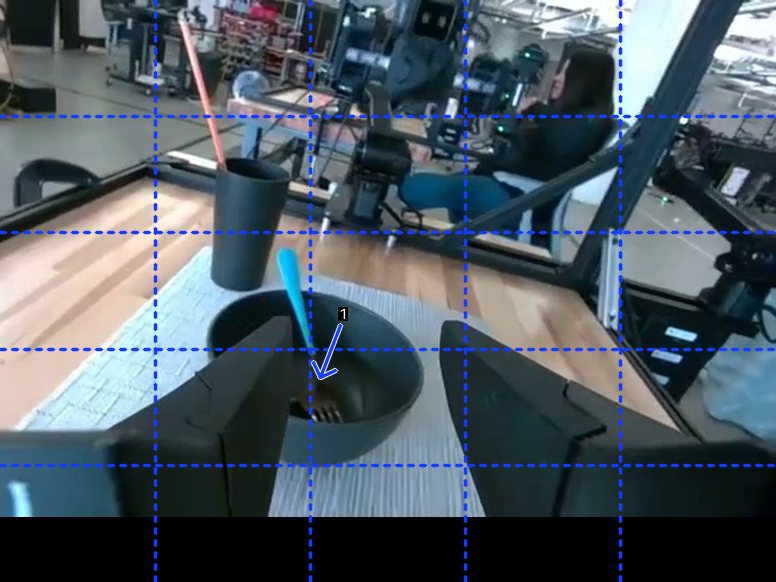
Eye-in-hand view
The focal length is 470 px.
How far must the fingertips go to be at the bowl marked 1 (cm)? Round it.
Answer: ~28 cm
